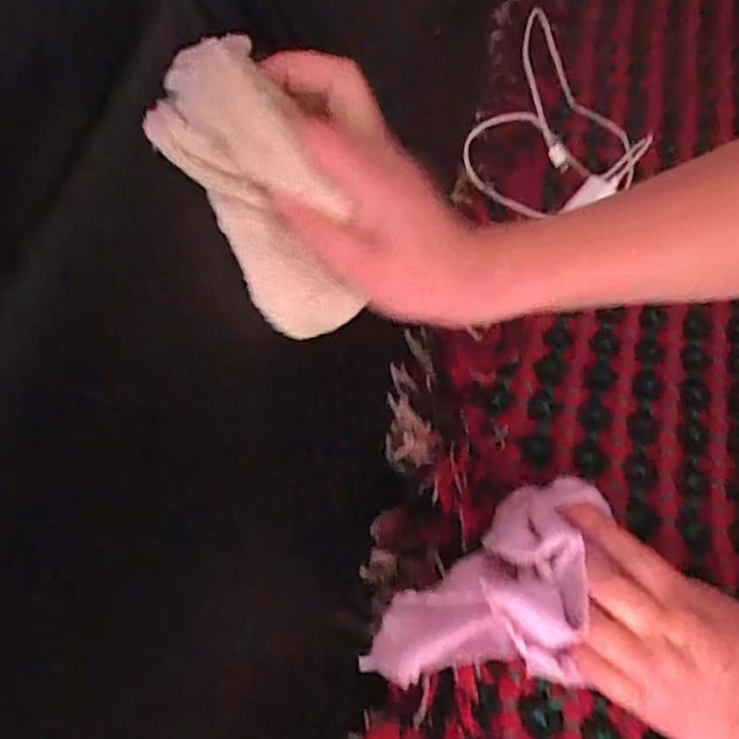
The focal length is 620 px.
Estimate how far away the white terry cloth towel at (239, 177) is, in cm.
29.3
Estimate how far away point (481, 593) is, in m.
0.366
